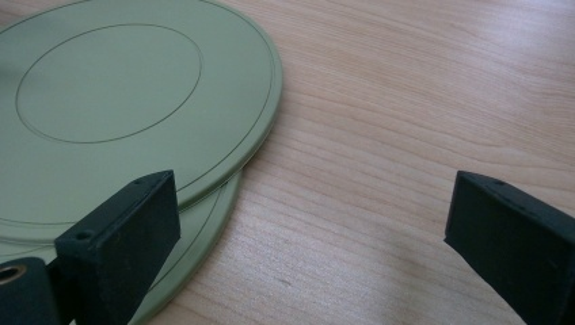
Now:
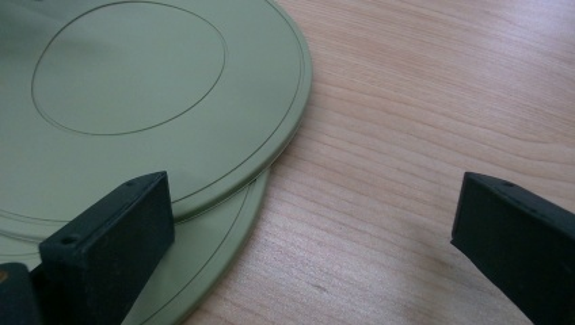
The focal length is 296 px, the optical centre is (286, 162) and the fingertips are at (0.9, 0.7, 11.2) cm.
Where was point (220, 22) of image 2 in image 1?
[197, 35]
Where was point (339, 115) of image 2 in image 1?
[309, 122]
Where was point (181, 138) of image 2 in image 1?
[157, 144]
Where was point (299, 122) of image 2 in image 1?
[270, 125]
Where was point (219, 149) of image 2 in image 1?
[192, 154]
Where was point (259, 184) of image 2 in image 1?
[230, 187]
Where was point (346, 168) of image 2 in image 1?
[314, 172]
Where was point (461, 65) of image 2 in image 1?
[426, 75]
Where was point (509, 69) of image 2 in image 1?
[469, 78]
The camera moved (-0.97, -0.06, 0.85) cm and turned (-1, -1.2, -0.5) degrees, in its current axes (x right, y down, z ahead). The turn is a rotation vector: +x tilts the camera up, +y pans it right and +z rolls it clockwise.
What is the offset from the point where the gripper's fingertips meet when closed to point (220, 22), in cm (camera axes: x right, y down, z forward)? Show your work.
Match in image 1: (197, 35)
Lens distortion: small
With the camera's turn undone = (197, 35) rotated by (1, 1.2, 0.5) degrees = (204, 29)
Parallax in x = 204 - 220 = -16 px
Pixels from centre = 204 - 286 = -82 px
Depth = (focal length * move right - pixels from centre * move ahead) / parallax = (296 * (-0.97) - (-82) * 0.85) / (-16) = (-287.12 - (-69.7)) / (-16) = -217.42 / (-16) = 13.6 cm
Right of the camera = (x - centre x) * depth / focal length = (220 - 286) * 13.6 / 296 = -3.0 cm
Down from the camera = (y - centre y) * depth / focal length = (22 - 162) * 13.6 / 296 = -6.4 cm
Offset = (right, down, depth) - fingertips = (-3.0, -6.4, 13.6) - (0.9, 0.7, 11.2) = (-3.9, -7.1, 2.4) cm
If I closed now, would that point be between the fingertips? no
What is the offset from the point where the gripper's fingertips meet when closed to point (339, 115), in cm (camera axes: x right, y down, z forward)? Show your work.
Match in image 1: (309, 122)
Lens distortion: small
With the camera's turn undone = (309, 122) rotated by (1, 1.2, 0.5) degrees = (316, 117)
Parallax in x = 316 - 339 = -23 px
Pixels from centre = 316 - 286 = 30 px
Depth = (focal length * move right - pixels from centre * move ahead) / parallax = (296 * (-0.97) - 30 * 0.85) / (-23) = (-287.12 - 25.5) / (-23) = -312.62 / (-23) = 13.6 cm
Right of the camera = (x - centre x) * depth / focal length = (339 - 286) * 13.6 / 296 = 2.4 cm
Down from the camera = (y - centre y) * depth / focal length = (115 - 162) * 13.6 / 296 = -2.2 cm
Offset = (right, down, depth) - fingertips = (2.4, -2.2, 13.6) - (0.9, 0.7, 11.2) = (1.5, -2.9, 2.4) cm
If I closed now, would that point be between the fingertips? no
